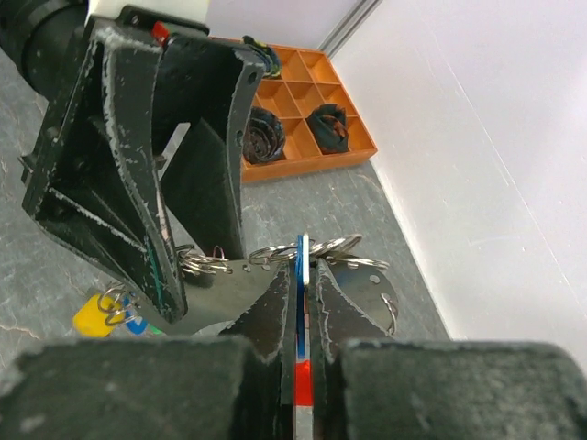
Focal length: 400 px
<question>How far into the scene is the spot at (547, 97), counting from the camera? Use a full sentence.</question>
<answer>The spot at (547, 97) has a depth from the camera of 62.9 centimetres.</answer>
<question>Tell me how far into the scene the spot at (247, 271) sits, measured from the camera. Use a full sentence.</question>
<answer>The distance from the camera to the spot at (247, 271) is 17.4 centimetres.</answer>
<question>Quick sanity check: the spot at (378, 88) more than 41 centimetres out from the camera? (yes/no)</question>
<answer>Yes</answer>
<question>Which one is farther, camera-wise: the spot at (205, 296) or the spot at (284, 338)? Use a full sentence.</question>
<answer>Between the spot at (205, 296) and the spot at (284, 338), the more distant from the lens is the spot at (205, 296).</answer>
